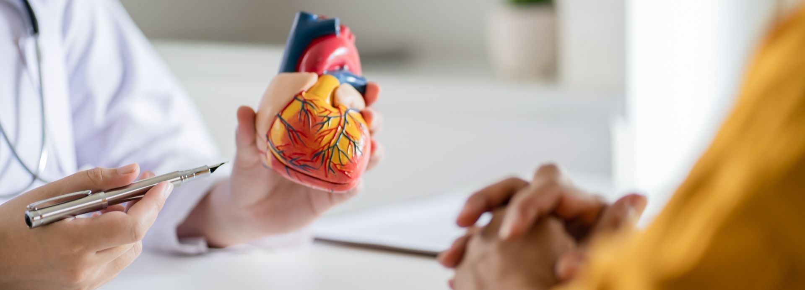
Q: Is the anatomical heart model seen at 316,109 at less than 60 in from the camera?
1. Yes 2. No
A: 1
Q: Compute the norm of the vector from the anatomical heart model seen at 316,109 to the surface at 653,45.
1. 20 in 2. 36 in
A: 2
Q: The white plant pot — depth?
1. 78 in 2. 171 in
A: 1
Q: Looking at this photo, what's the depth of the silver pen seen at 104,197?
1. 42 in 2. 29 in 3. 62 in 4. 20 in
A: 2
